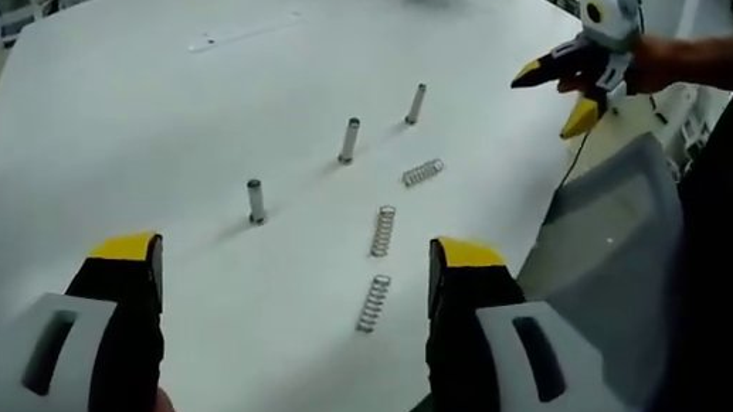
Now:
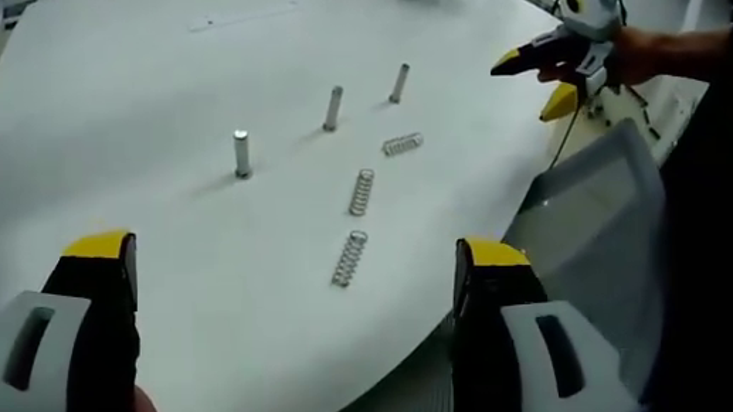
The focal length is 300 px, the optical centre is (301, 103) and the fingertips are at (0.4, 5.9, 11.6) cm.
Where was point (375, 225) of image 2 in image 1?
[397, 266]
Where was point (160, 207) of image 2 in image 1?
[175, 257]
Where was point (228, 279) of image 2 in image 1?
[251, 330]
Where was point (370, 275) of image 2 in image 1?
[393, 318]
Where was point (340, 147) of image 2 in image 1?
[358, 181]
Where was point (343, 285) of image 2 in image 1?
[368, 330]
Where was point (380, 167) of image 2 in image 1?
[401, 201]
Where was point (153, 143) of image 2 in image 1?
[161, 186]
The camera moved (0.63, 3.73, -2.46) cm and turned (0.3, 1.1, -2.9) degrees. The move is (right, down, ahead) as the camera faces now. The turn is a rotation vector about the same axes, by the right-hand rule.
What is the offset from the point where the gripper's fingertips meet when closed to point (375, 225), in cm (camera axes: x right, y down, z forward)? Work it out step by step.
Match in image 1: (397, 266)
Lens distortion: too large to triangulate
Depth by eye ≈ 25.7 cm
Right of the camera ≈ 6.8 cm
Down from the camera ≈ 11.4 cm
From the fingertips = (right, down, depth) − fingertips = (6.8, 11.4, 25.7) − (0.4, 5.9, 11.6) = (6.4, 5.5, 14.1) cm
Would closing now pinch that exact spot? no
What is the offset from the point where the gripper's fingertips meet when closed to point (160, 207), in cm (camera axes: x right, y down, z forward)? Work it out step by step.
Match in image 1: (175, 257)
Lens distortion: too large to triangulate
Depth by eye ≈ 24.7 cm
Right of the camera ≈ -13.2 cm
Down from the camera ≈ 9.7 cm
From the fingertips = (right, down, depth) − fingertips = (-13.2, 9.7, 24.7) − (0.4, 5.9, 11.6) = (-13.6, 3.8, 13.1) cm
Would closing now pinch that exact spot? no
